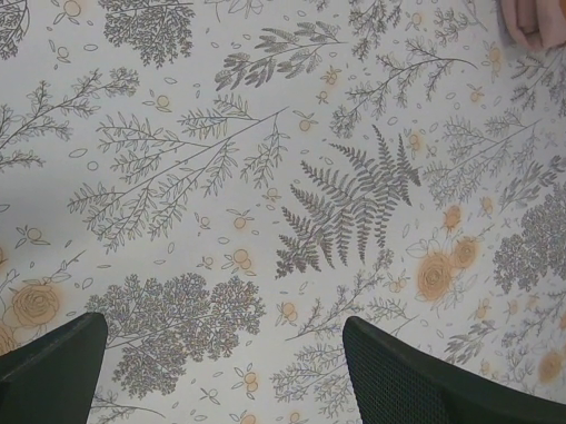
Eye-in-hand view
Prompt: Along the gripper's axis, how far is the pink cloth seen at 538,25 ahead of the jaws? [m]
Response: Looking down the gripper's axis, the fingertips are behind the pink cloth seen at 538,25 by 0.312 m.

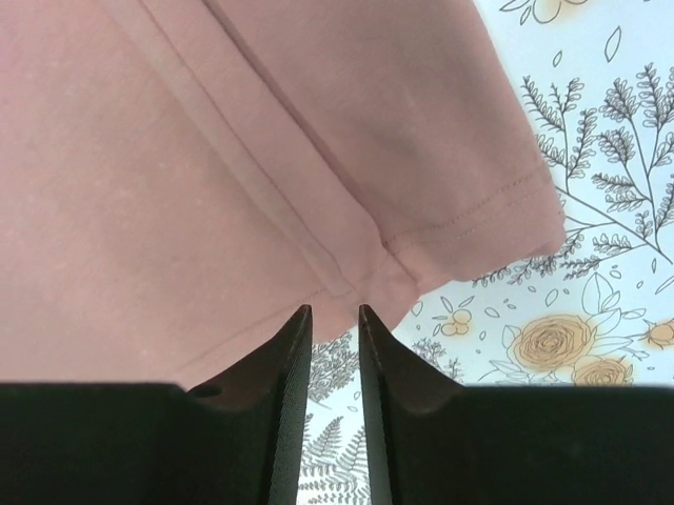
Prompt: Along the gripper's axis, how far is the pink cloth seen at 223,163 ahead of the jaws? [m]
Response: Looking down the gripper's axis, the fingertips are behind the pink cloth seen at 223,163 by 0.050 m.

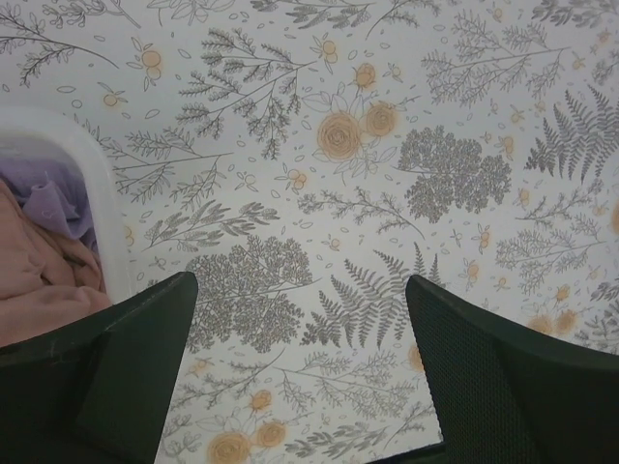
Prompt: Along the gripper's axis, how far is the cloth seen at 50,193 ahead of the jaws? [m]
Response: Looking down the gripper's axis, the fingertips are behind the cloth seen at 50,193 by 0.063 m.

